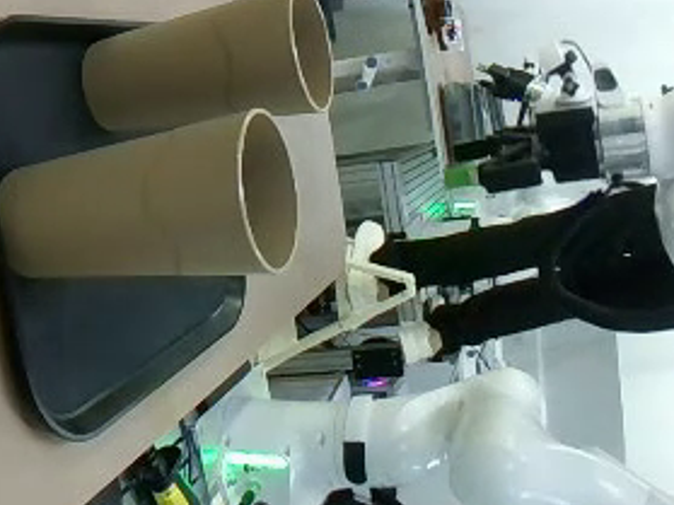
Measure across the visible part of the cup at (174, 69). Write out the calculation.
Physical span ≈ 16.6 cm
Edge pixels: (83, 85), (328, 44)
Apparent span = √((328 − 83)² + (85 − 44)²) = 248 px
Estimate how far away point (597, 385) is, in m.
2.546
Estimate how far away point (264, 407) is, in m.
1.020
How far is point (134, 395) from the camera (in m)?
0.587
